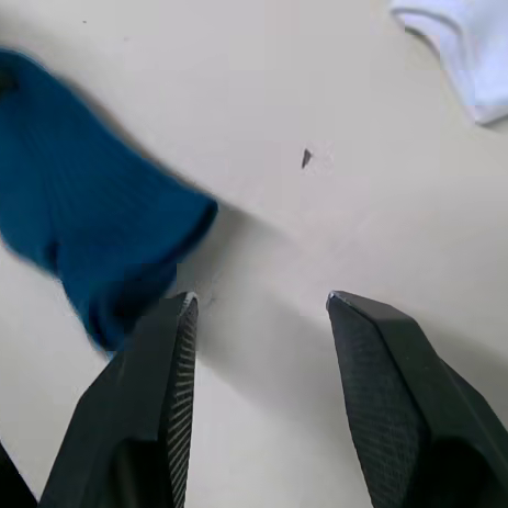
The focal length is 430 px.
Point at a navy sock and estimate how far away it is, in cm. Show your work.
Pixel: (74, 200)
Opposite edges: (11, 248), (105, 127)
Apparent size = sqrt((105 - 11)**2 + (248 - 127)**2) = 153 px
Actual size ~ 6.8 cm
Depth = focal length * actual size / apparent size = 430 * 6.8 / 153 = 19.1 cm
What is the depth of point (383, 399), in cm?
6.9
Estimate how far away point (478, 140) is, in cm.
13.4
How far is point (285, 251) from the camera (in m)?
0.149
